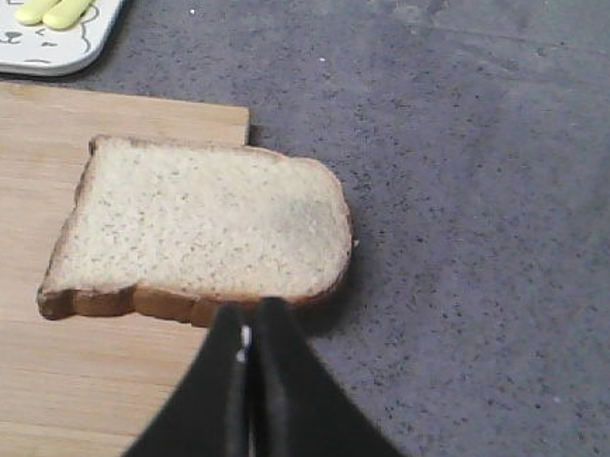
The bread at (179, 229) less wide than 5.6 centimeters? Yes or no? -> No
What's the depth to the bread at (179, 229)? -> Around 32.7 centimeters
